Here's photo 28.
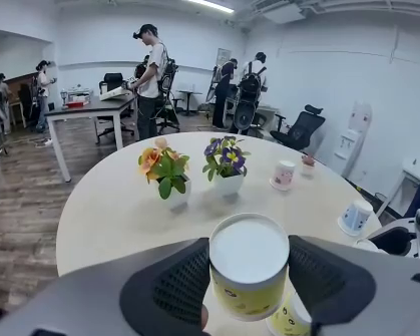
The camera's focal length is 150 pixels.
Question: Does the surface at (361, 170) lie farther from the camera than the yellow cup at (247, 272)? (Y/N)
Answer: Y

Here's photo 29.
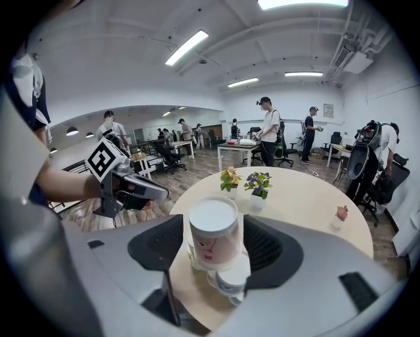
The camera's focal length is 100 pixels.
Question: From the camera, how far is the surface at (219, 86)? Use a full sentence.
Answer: The distance between the lens and the surface at (219, 86) is 13.1 ft.

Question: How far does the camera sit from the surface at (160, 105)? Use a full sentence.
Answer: The surface at (160, 105) appears at a camera distance of 9.0 ft.

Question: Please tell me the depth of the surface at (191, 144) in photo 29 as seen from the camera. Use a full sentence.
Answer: The surface at (191, 144) in photo 29 is at a depth of 12.7 ft.

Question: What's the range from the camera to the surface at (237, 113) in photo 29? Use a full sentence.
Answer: The surface at (237, 113) in photo 29 sits 15.8 ft from the camera.

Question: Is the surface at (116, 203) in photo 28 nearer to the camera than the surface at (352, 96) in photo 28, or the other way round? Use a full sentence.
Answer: For the surface at (352, 96) in photo 28 versus the surface at (116, 203) in photo 28, closer to the camera is the surface at (116, 203) in photo 28.

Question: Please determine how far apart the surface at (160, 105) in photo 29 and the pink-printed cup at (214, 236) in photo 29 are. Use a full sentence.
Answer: A string stretched from the surface at (160, 105) in photo 29 to the pink-printed cup at (214, 236) in photo 29 would measure 12.6 ft.

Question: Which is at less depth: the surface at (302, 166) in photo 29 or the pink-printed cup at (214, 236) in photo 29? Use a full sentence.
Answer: From the camera's viewpoint, the closer of the surface at (302, 166) in photo 29 and the pink-printed cup at (214, 236) in photo 29 is the pink-printed cup at (214, 236) in photo 29.

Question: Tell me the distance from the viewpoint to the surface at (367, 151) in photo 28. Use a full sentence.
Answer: Looking through the camera, the surface at (367, 151) in photo 28 is about 4.7 ft away.

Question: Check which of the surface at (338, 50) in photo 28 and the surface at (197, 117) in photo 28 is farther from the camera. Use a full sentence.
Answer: Given the surface at (338, 50) in photo 28 and the surface at (197, 117) in photo 28, the farther one from the lens is the surface at (197, 117) in photo 28.

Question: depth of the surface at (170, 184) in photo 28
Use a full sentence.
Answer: From the look of it, the surface at (170, 184) in photo 28 is 1.0 ft from the camera.

